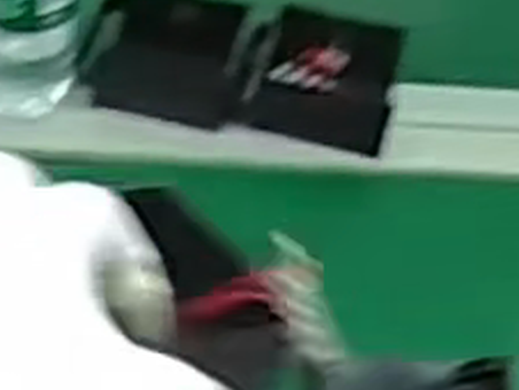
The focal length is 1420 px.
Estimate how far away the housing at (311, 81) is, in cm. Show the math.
Opposite edges: (249, 64), (392, 94)
Physical span ≈ 8.8 cm
Span in the image = √((392 − 249)² + (94 − 64)²) = 146 px
Depth = focal length × physical span / span in the image = 1420 × 8.8 / 146 = 85.6 cm
